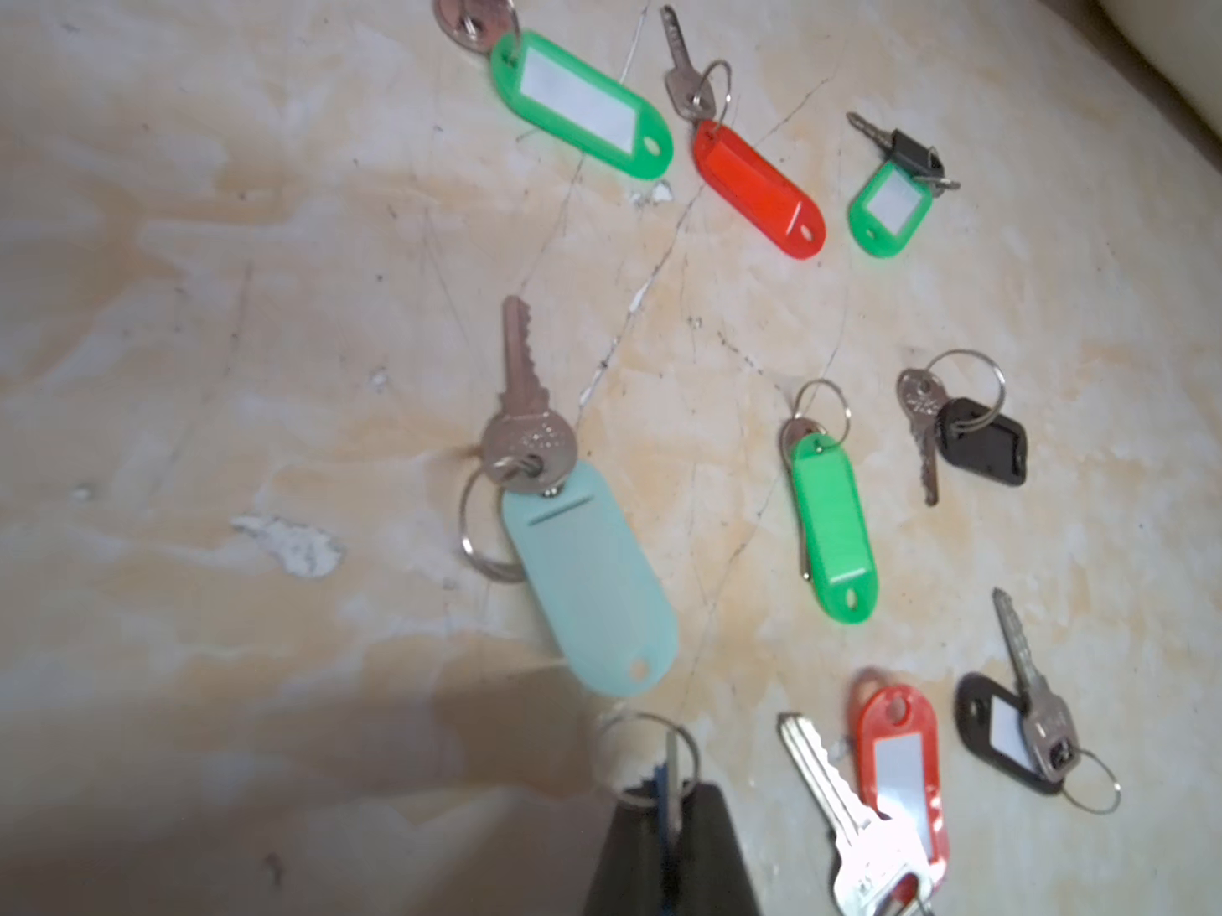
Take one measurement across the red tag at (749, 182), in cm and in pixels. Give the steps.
Physical span ≈ 4.8 cm
Edge pixels: (696, 135), (821, 246)
Apparent span = sqrt((821 - 696)^2 + (246 - 135)^2) = 167 px
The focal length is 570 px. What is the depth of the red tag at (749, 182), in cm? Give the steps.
Depth = focal length * physical span / apparent span = 570 * 4.8 / 167 = 16.4 cm
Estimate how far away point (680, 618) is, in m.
0.127
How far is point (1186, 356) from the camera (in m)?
0.297
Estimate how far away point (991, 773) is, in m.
0.162
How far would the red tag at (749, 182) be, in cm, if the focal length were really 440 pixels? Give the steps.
Depth = focal length * physical span / apparent span = 440 * 4.8 / 167 = 12.6 cm
